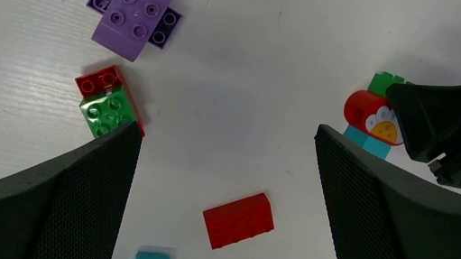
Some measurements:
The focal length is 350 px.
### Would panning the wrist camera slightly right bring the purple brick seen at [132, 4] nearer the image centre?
no

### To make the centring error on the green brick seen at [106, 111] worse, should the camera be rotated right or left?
right

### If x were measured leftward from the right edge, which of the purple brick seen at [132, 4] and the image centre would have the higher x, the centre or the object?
the object

